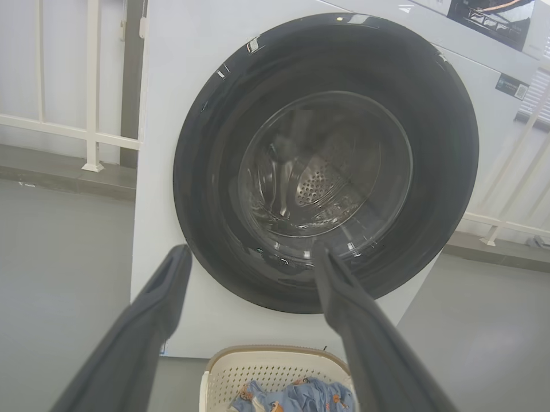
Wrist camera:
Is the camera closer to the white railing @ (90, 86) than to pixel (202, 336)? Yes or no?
no

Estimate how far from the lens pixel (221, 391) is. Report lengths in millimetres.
Somewhere near 523mm.

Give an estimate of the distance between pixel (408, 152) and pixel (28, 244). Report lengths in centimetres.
They're about 104.9cm apart.

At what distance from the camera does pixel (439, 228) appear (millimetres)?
Pixel (439, 228) sits about 503mm away.

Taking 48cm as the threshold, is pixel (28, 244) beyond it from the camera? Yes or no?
yes

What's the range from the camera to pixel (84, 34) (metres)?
Depth: 1.084m.

